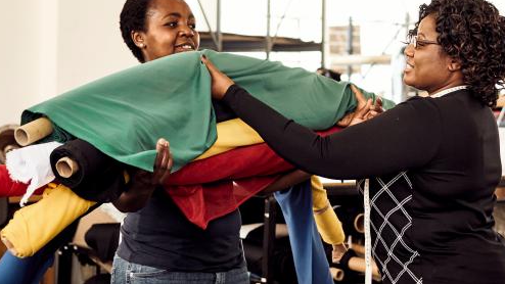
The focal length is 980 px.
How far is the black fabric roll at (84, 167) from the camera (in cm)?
187.0
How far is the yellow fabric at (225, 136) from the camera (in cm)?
213.3
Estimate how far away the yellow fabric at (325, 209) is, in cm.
255.7
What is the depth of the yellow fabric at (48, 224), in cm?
180.9
